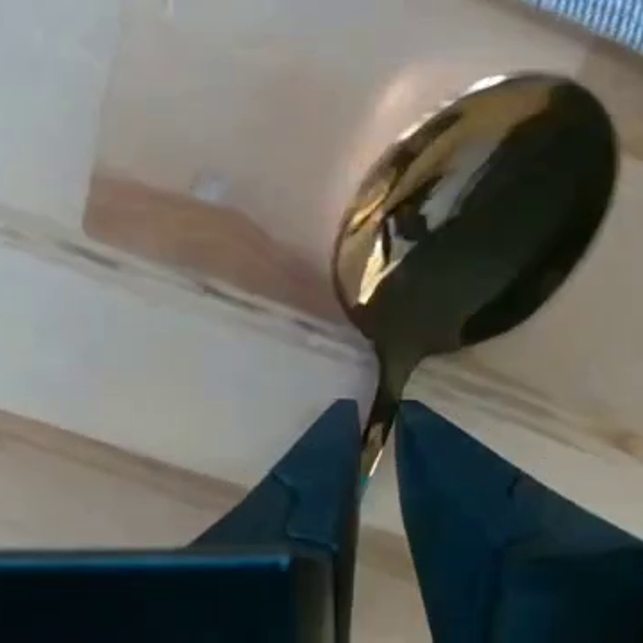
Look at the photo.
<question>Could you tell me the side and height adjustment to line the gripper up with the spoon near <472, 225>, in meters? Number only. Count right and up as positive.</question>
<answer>+0.01, +0.04</answer>
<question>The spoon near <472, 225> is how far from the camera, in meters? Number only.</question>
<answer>0.09</answer>
